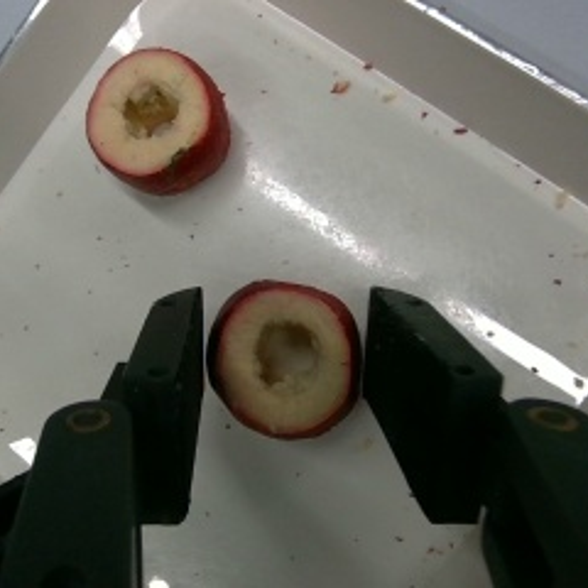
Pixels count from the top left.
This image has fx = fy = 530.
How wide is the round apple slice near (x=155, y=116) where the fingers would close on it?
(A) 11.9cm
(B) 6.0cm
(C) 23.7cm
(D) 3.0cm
(D)
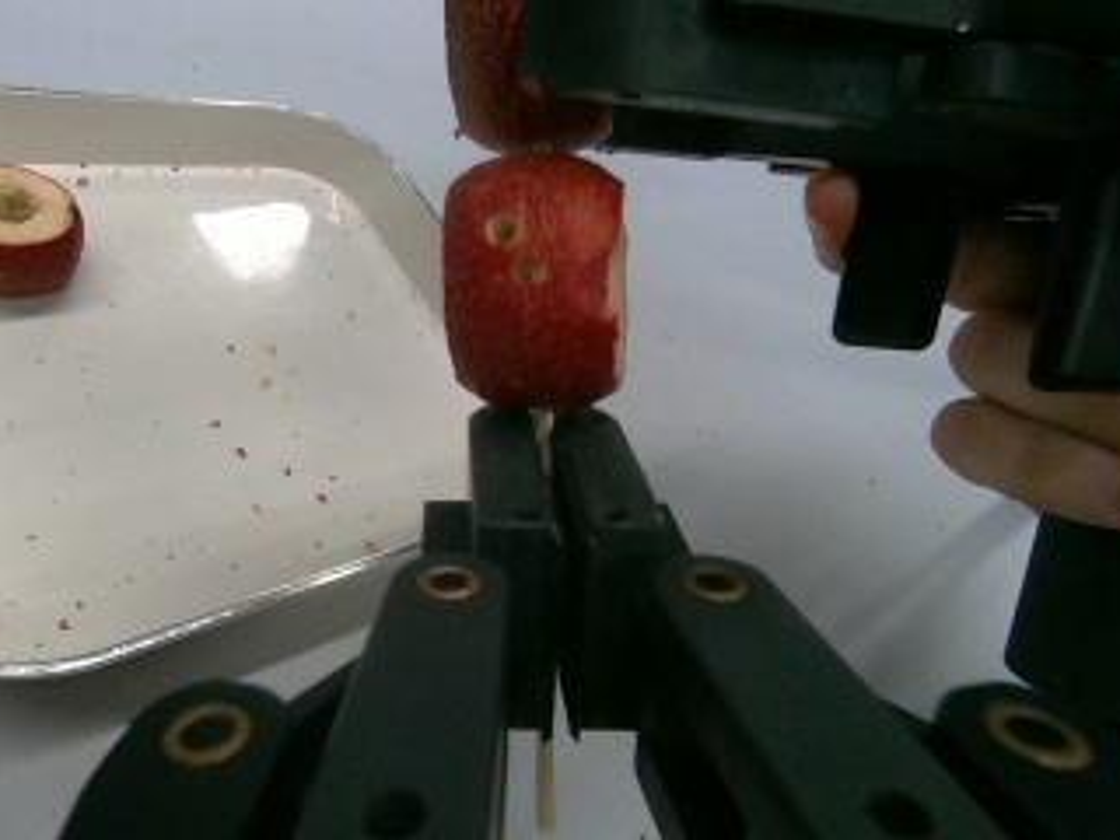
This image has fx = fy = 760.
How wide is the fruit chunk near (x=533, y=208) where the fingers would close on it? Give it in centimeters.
2.0cm.
